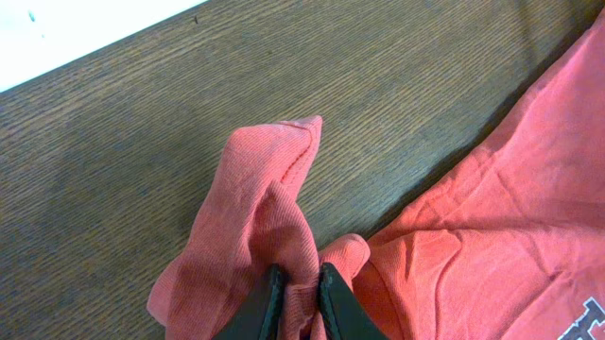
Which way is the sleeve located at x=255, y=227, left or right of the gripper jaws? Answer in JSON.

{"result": "left"}

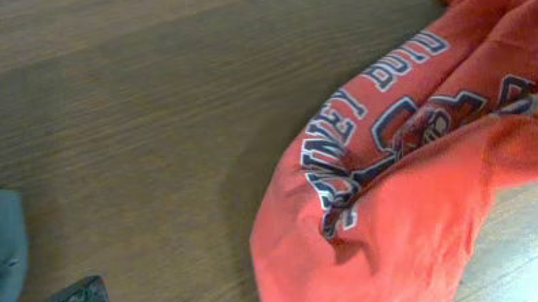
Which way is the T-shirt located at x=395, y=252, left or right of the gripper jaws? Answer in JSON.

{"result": "right"}

